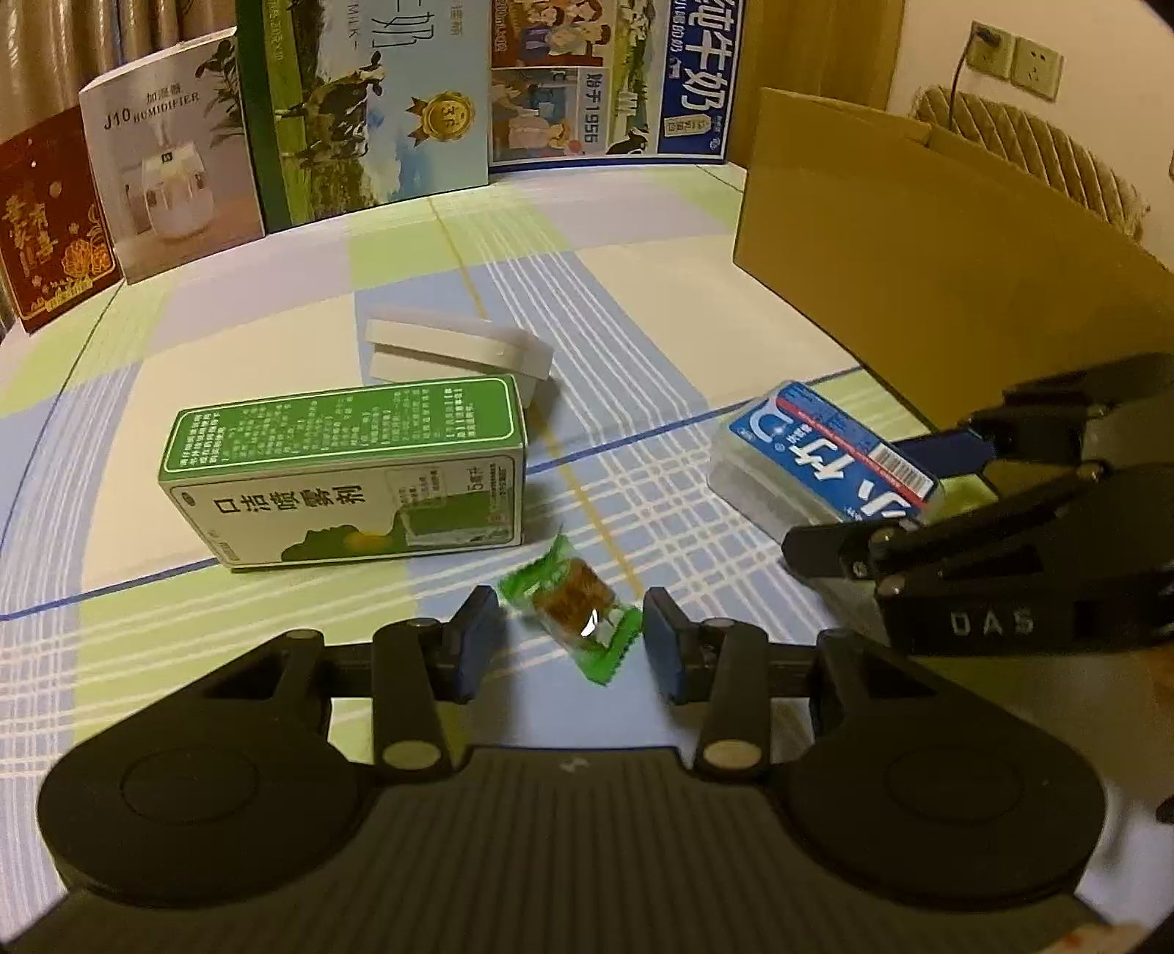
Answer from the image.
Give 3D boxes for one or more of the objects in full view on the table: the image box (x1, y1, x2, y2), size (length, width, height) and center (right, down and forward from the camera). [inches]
- green milk carton box: [159, 376, 527, 568]; [4.4, 1.1, 2.2]; [-3.0, 0.1, 6.5] in
- green candy wrapper: [498, 533, 642, 685]; [1.7, 0.9, 0.8]; [-0.2, 1.5, 6.4] in

